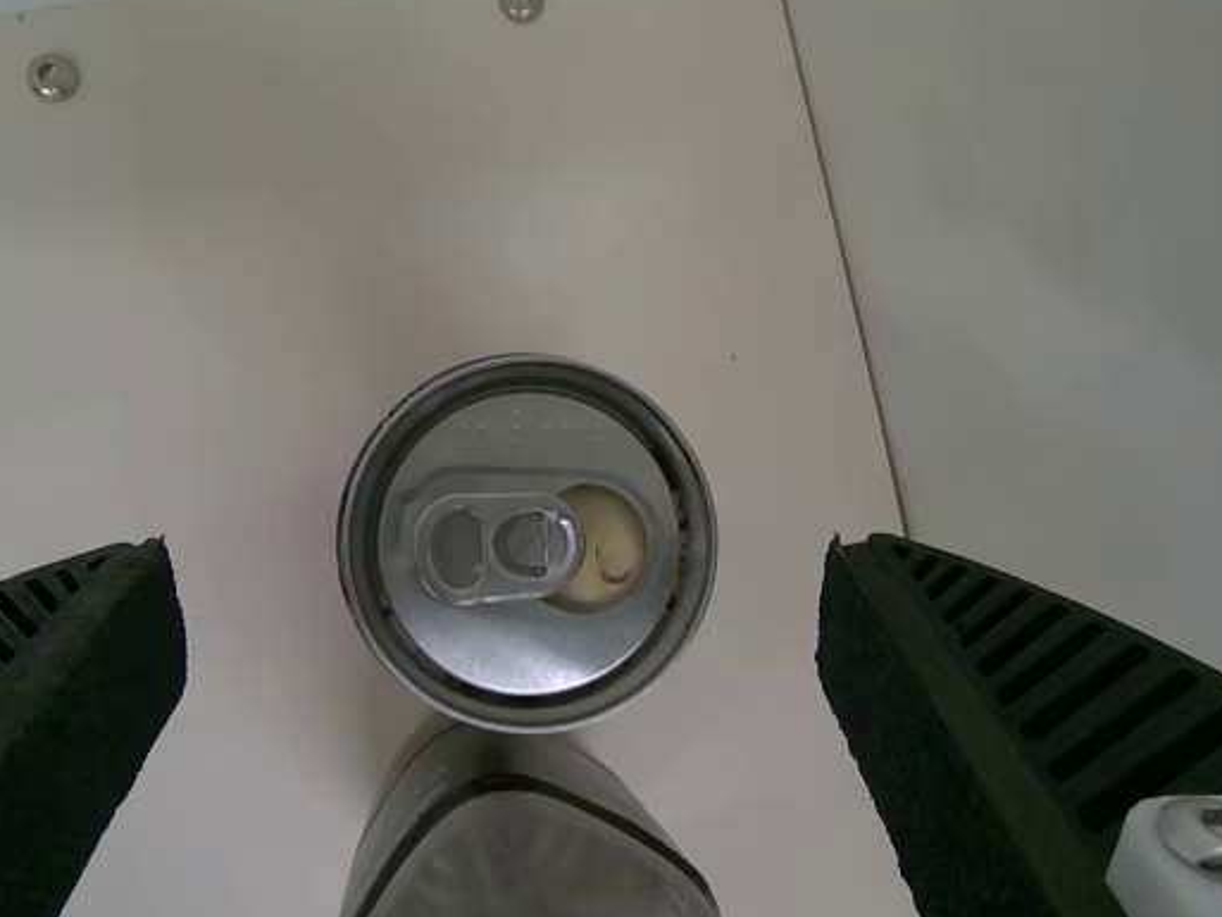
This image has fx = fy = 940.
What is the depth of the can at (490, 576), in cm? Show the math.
Physical span ~ 5.4 cm
Edges: (394, 673), (659, 409)
Span in pixels = sqrt((659 - 394)**2 + (673 - 409)**2) = 374 px
Distance = focal length * physical span / span in pixels = 940 * 5.4 / 374 = 13.6 cm
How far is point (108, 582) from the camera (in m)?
0.102
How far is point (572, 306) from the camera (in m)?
0.289
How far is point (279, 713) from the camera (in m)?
0.275
